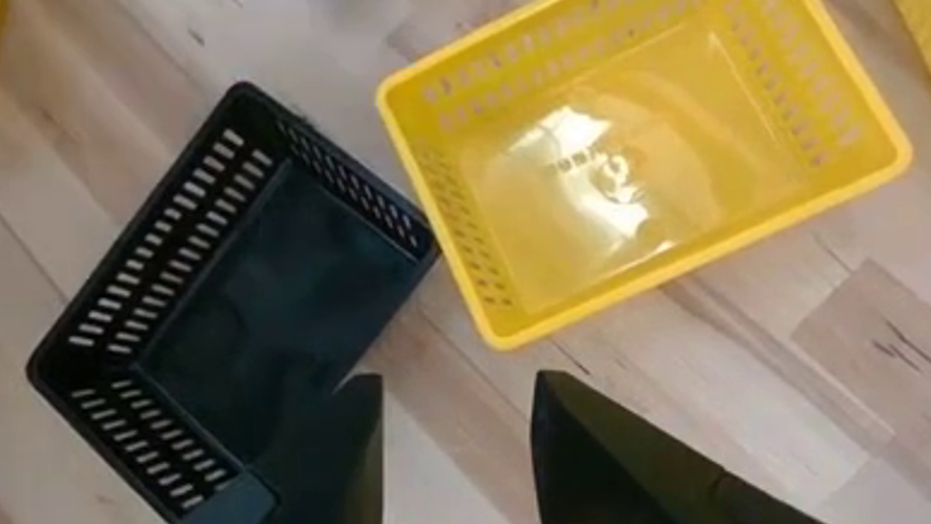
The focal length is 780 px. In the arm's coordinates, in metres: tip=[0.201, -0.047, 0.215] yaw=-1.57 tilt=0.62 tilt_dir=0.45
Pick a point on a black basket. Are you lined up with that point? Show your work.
Black basket: pixel (268, 260)
Spot straight below the gripper: (574, 420)
Offset right in the image ≈ -0.136 m
Offset up in the image ≈ 0.072 m
Image right, in the arm's axes = (cos(yaw), sin(yaw)) = (cos(-1.57), sin(-1.57)) = (0.001, -1.000)
Image up, in the arm's axes = (-sin(yaw), cos(yaw)) = (1.000, 0.001)
Move = offset right × image right + offset up × image up = -0.136 × (0.001, -1.000) + 0.072 × (1.000, 0.001) = (0.072, 0.136) m
New position = tip + move = (0.201, -0.047) + (0.072, 0.136) = (0.273, 0.089) m
Distance to move = √(0.072² + 0.136²) = 0.154 m
Lined up (within 0.02 m)? 0.154 ≥ 0.02, so no
